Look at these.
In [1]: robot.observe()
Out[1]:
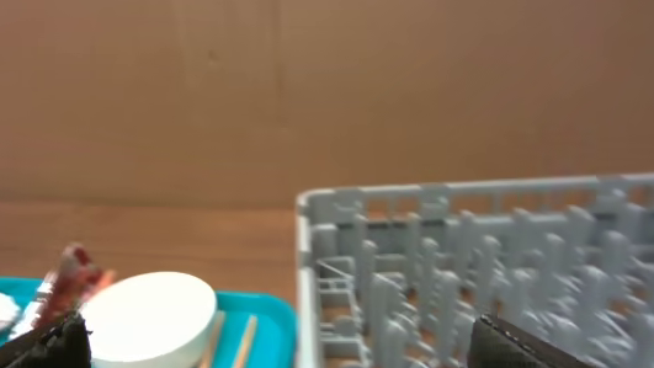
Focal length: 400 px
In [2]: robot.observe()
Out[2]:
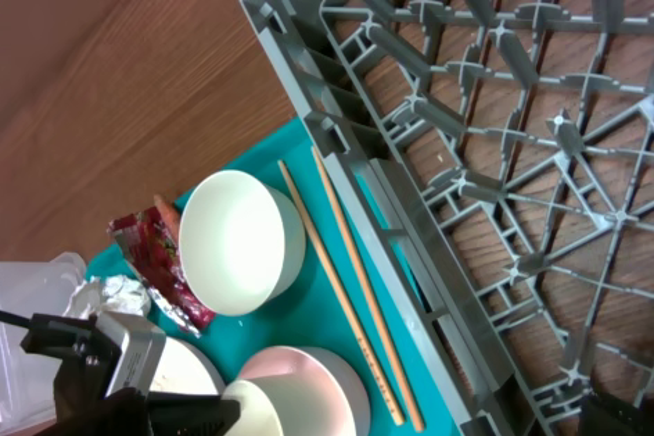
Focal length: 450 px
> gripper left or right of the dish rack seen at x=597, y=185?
Left.
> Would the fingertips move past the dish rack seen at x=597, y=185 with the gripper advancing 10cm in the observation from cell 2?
No.
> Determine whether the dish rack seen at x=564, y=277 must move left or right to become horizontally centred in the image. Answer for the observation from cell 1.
Left.
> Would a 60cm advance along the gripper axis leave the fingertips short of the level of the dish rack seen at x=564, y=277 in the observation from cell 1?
No.
